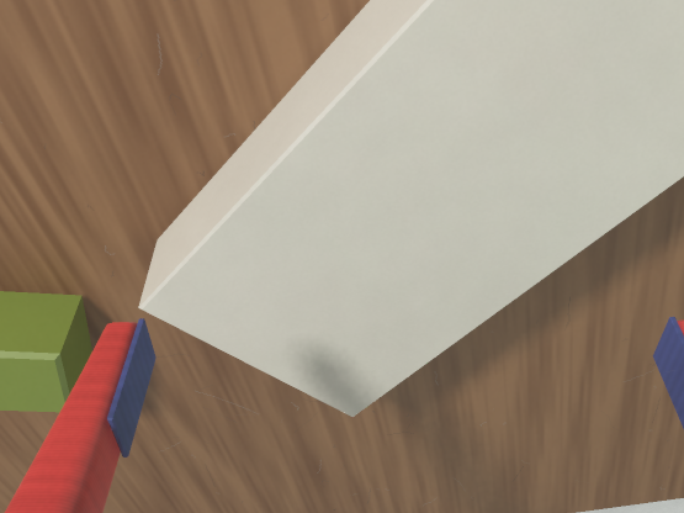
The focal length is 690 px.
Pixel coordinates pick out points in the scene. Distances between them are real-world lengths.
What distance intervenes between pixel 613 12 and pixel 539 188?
1.73 inches

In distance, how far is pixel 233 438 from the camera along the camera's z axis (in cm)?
28.3

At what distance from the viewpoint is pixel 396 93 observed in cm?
15.1

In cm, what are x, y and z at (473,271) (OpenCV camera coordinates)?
(3.6, 0.4, 18.6)

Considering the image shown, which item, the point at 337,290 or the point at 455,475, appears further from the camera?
the point at 455,475

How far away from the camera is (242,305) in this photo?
191mm

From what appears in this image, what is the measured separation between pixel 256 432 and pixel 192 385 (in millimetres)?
37

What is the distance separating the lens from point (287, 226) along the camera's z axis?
174 mm

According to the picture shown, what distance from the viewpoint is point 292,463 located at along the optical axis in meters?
0.296

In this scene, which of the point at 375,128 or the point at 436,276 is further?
the point at 436,276

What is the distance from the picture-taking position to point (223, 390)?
0.263m

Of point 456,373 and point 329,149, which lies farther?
point 456,373

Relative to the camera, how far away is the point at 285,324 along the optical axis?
19.7 cm

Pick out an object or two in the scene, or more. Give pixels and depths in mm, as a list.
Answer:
- block (27, 350): 208 mm
- box (452, 162): 163 mm

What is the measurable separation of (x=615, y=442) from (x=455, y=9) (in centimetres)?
22.4

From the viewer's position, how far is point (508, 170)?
0.165m

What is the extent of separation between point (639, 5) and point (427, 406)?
176mm

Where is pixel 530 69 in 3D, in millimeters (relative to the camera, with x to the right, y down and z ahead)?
(41, -40, 148)
